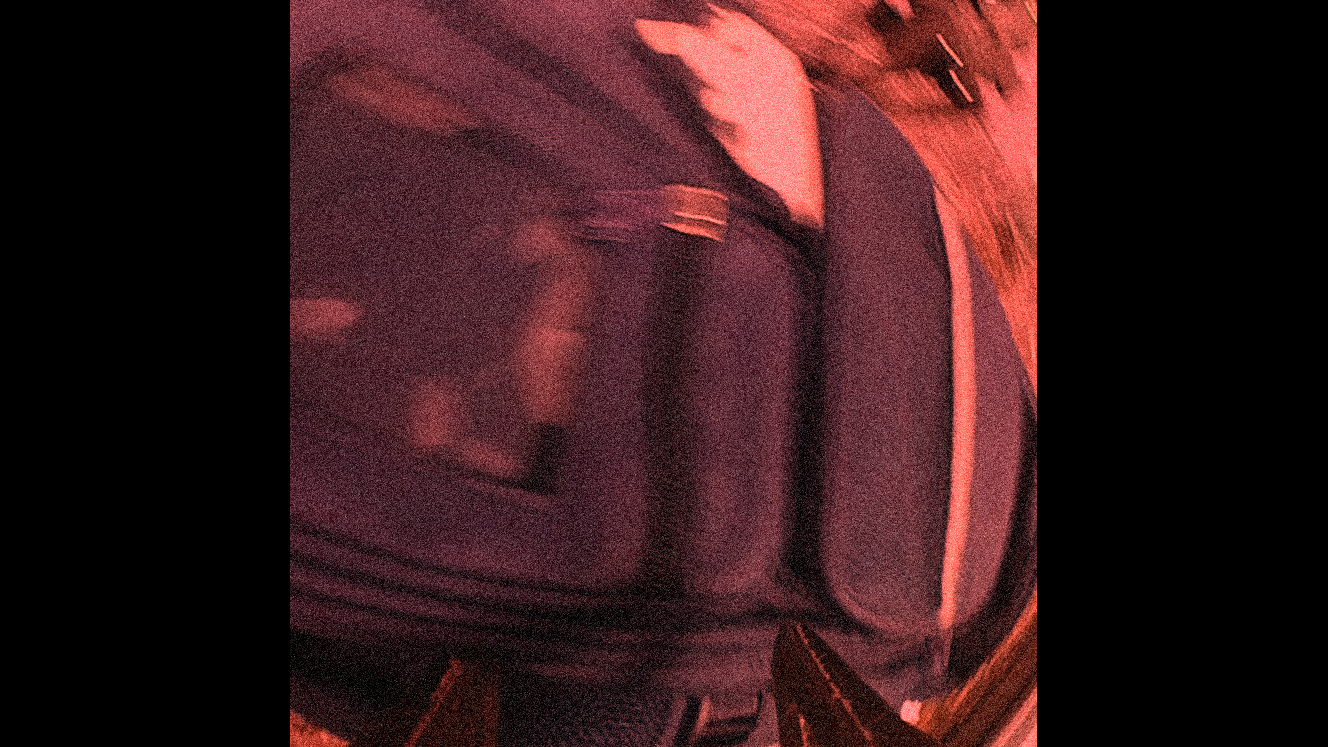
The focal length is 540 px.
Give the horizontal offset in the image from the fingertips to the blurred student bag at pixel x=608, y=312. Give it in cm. 0.7 cm to the left.
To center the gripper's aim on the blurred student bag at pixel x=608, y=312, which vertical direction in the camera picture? Up.
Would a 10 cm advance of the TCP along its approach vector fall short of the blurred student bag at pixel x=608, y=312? Nope.
